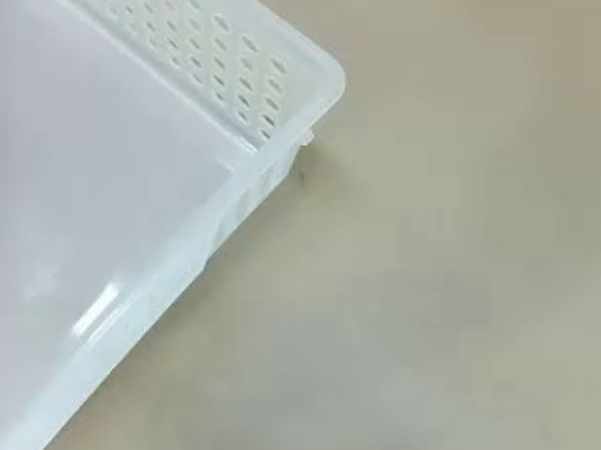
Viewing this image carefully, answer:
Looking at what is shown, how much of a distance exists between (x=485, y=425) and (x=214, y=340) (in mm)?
104

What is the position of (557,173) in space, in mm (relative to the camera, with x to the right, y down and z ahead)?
(102, -22, 270)

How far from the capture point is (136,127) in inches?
11.09

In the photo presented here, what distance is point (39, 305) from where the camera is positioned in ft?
0.860

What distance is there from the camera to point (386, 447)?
0.240 metres

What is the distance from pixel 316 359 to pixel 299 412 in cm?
2.0

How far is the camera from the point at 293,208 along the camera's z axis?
270 mm

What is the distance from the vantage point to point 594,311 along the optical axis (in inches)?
9.92

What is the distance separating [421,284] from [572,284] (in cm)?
5.9

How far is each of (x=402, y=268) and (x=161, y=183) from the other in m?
0.098

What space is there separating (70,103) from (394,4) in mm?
144

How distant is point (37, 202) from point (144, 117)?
0.181 ft

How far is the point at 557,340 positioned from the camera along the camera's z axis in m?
0.249

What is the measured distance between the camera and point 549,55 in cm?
28.7

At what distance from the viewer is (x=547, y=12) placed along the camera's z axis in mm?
294

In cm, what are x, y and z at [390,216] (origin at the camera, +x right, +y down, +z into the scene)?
(3.4, -0.4, 26.7)

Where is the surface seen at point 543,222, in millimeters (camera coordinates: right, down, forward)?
(94, -3, 264)

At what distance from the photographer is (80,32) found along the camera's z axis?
0.965 feet
